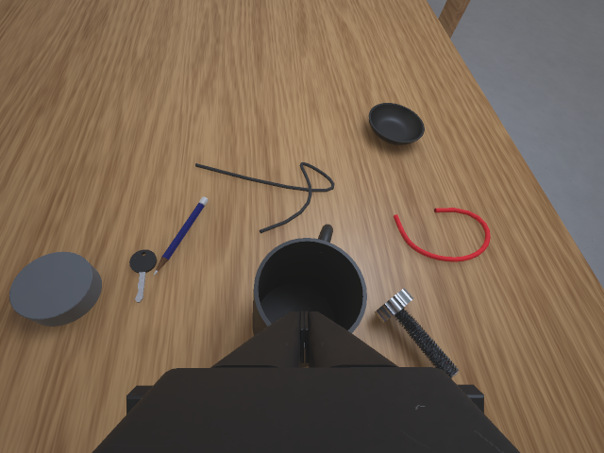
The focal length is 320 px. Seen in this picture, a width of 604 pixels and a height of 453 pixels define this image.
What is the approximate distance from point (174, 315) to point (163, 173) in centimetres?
17.2

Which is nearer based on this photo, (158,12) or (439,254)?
(439,254)

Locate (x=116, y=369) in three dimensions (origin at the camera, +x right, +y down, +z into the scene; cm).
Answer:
(-15.4, 11.9, 26.1)

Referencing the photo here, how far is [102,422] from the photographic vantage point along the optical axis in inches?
9.52

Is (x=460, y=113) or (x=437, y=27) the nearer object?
(x=460, y=113)

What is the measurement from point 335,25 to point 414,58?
0.547ft

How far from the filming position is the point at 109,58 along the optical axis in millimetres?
463

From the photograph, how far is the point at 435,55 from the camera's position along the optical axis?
606 millimetres

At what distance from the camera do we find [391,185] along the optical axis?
16.26 inches

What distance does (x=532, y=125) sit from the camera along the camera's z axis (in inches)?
64.95

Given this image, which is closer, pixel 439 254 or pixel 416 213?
pixel 439 254

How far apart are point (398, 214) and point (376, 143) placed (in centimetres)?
12.1

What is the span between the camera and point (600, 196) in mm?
1436

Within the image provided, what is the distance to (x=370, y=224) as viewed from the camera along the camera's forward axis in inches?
14.79

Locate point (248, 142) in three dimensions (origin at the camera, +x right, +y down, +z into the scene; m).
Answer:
(-0.071, -0.112, 0.417)

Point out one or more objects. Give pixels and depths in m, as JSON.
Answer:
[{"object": "mug", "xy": [309, 283], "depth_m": 0.314}, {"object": "bowl", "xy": [395, 124], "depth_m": 0.474}, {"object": "cylinder", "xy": [56, 289], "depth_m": 0.265}, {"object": "key", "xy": [142, 268], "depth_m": 0.305}, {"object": "pencil", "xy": [181, 233], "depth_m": 0.326}, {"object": "bolt", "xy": [415, 331], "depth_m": 0.289}]

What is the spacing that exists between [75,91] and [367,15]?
1.822 ft

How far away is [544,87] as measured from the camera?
187.4 centimetres
